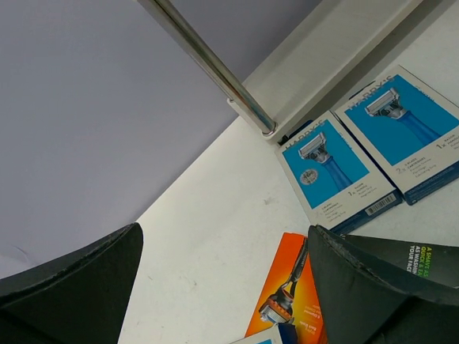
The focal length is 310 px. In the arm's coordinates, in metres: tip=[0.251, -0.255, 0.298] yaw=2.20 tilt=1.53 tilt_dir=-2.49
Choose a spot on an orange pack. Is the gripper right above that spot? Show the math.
Orange pack: at (288, 298)
Going straight down, the gripper lands at: (387, 337)
Offset right in the image ~ -0.102 m
Offset up in the image ~ 0.056 m
Image right, in the arm's axes = (cos(yaw), sin(yaw)) = (cos(2.20), sin(2.20)) = (-0.589, 0.808)
Image up, in the arm's axes = (-sin(yaw), cos(yaw)) = (-0.808, -0.589)
Move = offset right * image right + offset up * image up = -0.102 * (-0.589, 0.808) + 0.056 * (-0.808, -0.589) = (0.015, -0.115) m
Goal = tip + move = (0.251, -0.255) + (0.015, -0.115) = (0.266, -0.370) m
Length of the move = sqrt(0.015**2 + (-0.115)**2) = 0.116 m
Lined up (within 0.02 m)? 0.116 >= 0.02, so no
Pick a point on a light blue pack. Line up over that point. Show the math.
Light blue pack: at (423, 141)
Going straight down, the gripper lands at: (387, 337)
Offset right in the image ~ 0.107 m
Offset up in the image ~ 0.204 m
Image right, in the arm's axes = (cos(yaw), sin(yaw)) = (cos(2.20), sin(2.20)) = (-0.589, 0.808)
Image up, in the arm's axes = (-sin(yaw), cos(yaw)) = (-0.808, -0.589)
Move = offset right * image right + offset up * image up = 0.107 * (-0.589, 0.808) + 0.204 * (-0.808, -0.589) = (-0.228, -0.034) m
Goal = tip + move = (0.251, -0.255) + (-0.228, -0.034) = (0.023, -0.289) m
Length of the move = sqrt((-0.228)**2 + (-0.034)**2) = 0.231 m
Lined up to begin with (within 0.02 m)? 0.231 >= 0.02, so no
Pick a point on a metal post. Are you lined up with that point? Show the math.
Metal post: at (163, 15)
Going straight down, the gripper lands at: (387, 337)
Offset right in the image ~ -0.089 m
Offset up in the image ~ 0.309 m
Image right, in the arm's axes = (cos(yaw), sin(yaw)) = (cos(2.20), sin(2.20)) = (-0.589, 0.808)
Image up, in the arm's axes = (-sin(yaw), cos(yaw)) = (-0.808, -0.589)
Move = offset right * image right + offset up * image up = -0.089 * (-0.589, 0.808) + 0.309 * (-0.808, -0.589) = (-0.197, -0.254) m
Goal = tip + move = (0.251, -0.255) + (-0.197, -0.254) = (0.054, -0.509) m
Length of the move = sqrt((-0.197)**2 + (-0.254)**2) = 0.321 m
Lined up (within 0.02 m)? 0.321 >= 0.02, so no
